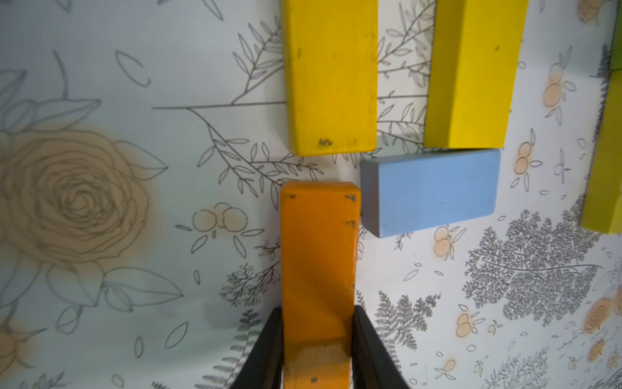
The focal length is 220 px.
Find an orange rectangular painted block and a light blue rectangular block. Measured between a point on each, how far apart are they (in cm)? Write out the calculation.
Orange rectangular painted block: at (318, 243), depth: about 7.8 cm
Light blue rectangular block: at (431, 192), depth: about 8.9 cm
Gap across the image: about 4.9 cm
Depth gap = 8.9 - 7.8 = 1.1 cm
Total distance = sqrt(gap across the image^2 + depth gap^2) = sqrt(4.9^2 + 1.1^2) = 5.0 cm
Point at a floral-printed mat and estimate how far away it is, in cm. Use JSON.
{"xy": [101, 201], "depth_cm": 7.2}
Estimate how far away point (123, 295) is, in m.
0.079
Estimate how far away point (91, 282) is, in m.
0.076
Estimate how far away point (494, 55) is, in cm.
8.4
